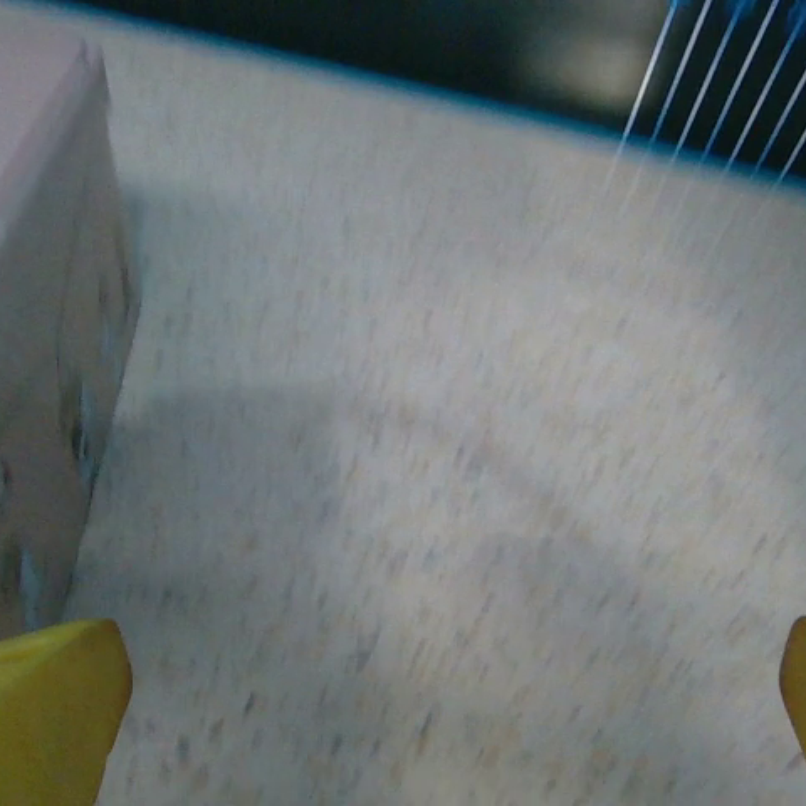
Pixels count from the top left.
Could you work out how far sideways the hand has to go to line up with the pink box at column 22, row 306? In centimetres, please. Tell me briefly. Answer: It's 8.5cm to the left.
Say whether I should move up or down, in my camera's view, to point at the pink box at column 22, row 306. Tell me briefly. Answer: The gripper should go up.
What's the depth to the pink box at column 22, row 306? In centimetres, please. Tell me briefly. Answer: Around 12.9cm.
